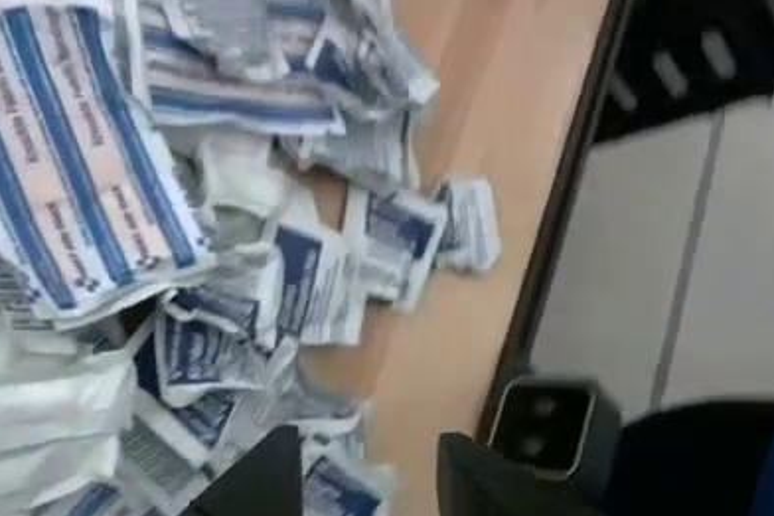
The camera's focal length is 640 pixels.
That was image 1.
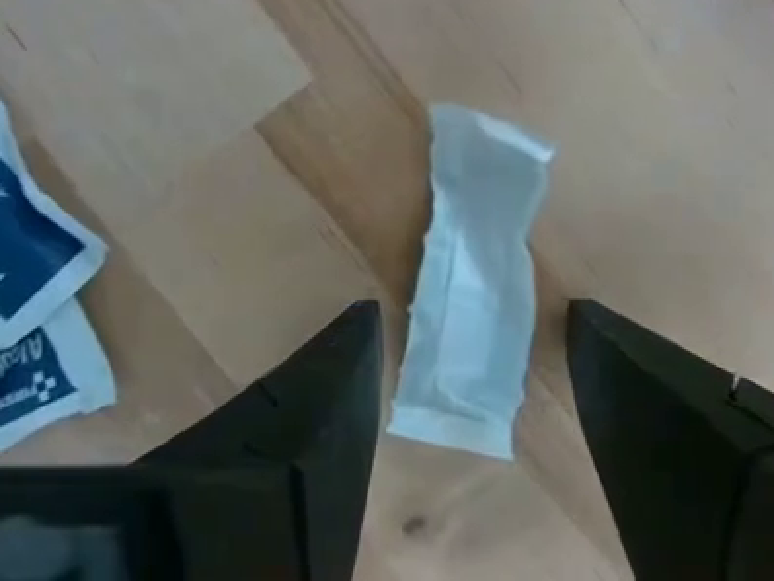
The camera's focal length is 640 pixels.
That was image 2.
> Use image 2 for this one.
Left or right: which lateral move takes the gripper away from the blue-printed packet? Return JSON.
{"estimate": "right"}
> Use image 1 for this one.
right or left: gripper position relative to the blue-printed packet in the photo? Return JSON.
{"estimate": "right"}
